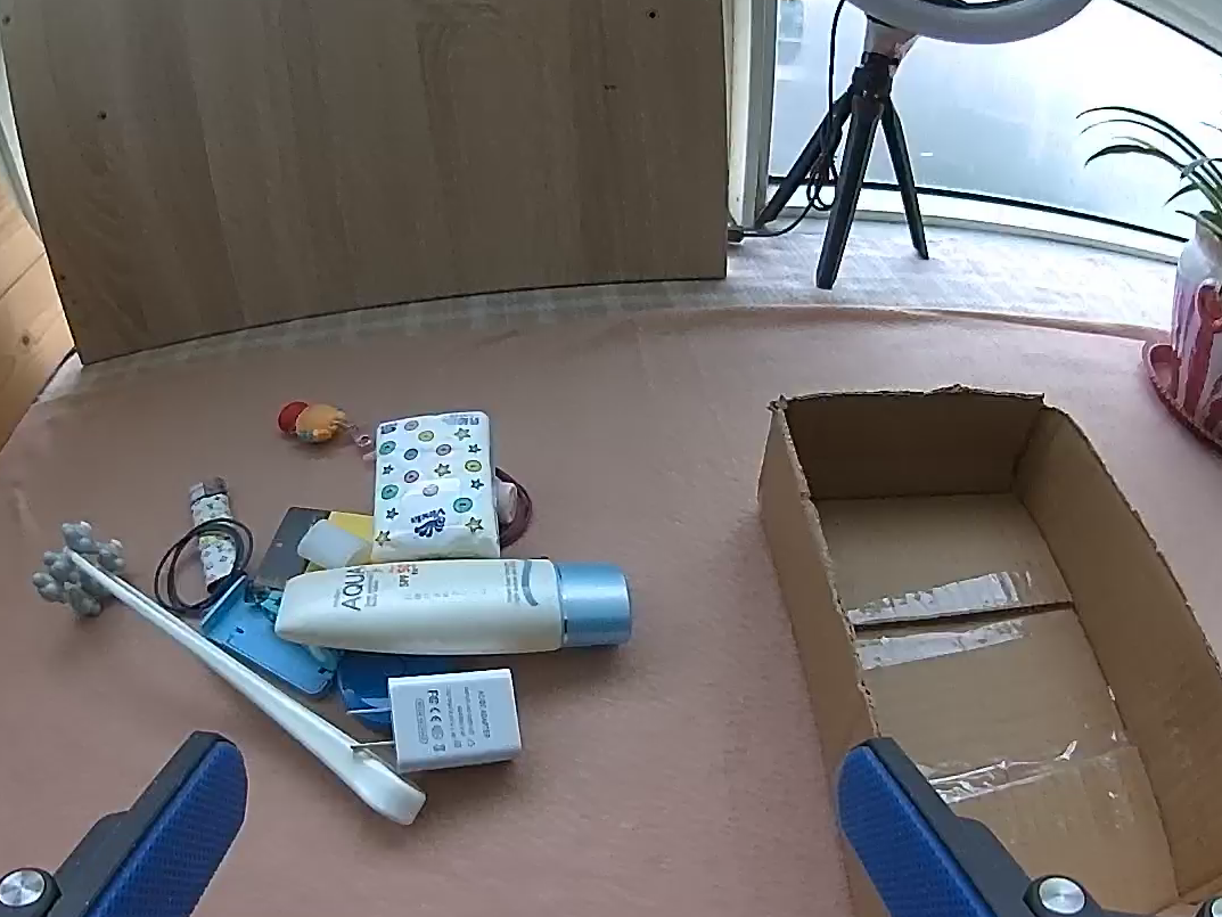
Query: To widen the gap between the small orange toy at (311, 422) and the tripod at (862, 108), which way in the picture should the small orange toy at (311, 422) be slid, left or right?
Result: left
Query: Would the blue cap at (596, 597) need a longer hook than the tripod at (862, 108) to pull it in to the camera?
Result: no
Query: When the wrist drifts right in the image from above the tripod at (862, 108), is it going away from or toward the small orange toy at (311, 422)?
Result: away from
